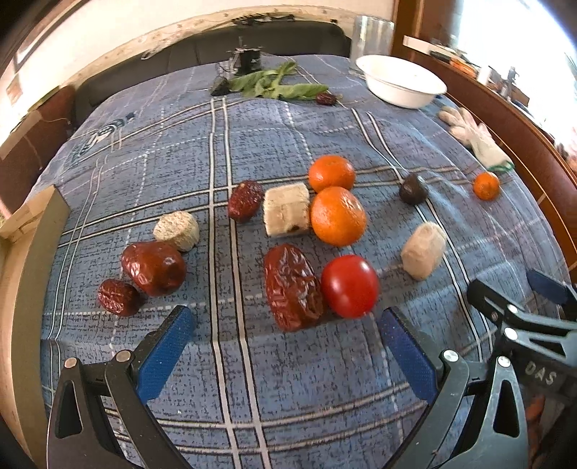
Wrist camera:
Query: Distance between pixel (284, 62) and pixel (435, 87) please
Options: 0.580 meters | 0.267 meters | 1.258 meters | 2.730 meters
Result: 0.267 meters
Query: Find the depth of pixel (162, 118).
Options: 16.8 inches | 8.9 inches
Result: 8.9 inches
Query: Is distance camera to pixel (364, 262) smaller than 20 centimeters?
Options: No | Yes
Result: Yes
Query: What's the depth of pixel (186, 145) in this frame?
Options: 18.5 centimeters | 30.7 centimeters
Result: 18.5 centimeters
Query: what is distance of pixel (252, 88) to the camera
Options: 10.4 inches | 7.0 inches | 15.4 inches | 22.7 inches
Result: 10.4 inches
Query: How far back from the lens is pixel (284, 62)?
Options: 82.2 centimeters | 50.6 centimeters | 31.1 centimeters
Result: 31.1 centimeters
